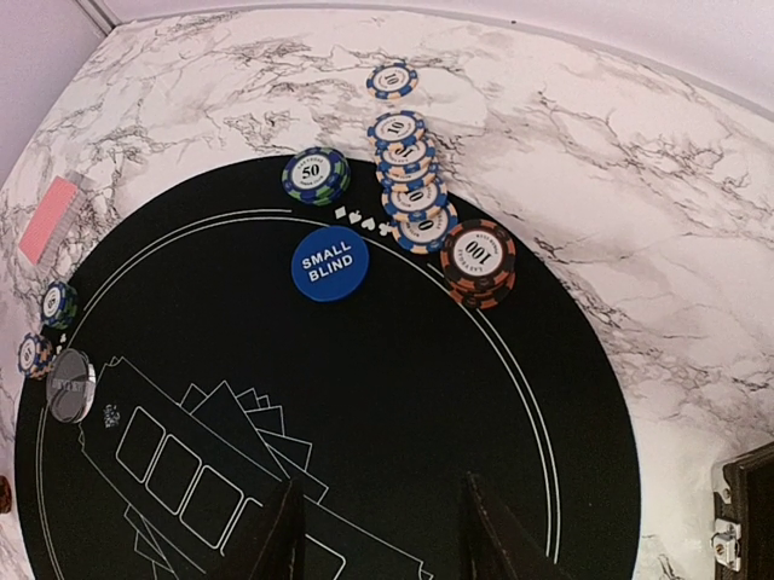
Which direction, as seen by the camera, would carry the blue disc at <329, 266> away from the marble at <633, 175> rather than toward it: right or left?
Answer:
left
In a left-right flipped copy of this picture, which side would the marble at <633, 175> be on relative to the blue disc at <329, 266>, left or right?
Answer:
left
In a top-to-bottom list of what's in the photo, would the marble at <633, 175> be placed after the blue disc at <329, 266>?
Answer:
no
